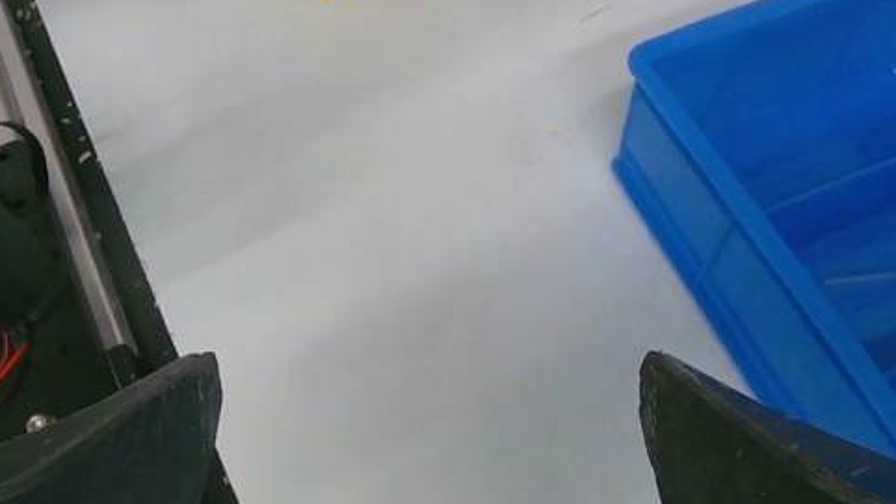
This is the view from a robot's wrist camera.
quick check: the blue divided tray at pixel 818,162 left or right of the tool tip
Right
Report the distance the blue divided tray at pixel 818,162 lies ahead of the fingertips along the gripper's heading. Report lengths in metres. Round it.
0.22 m
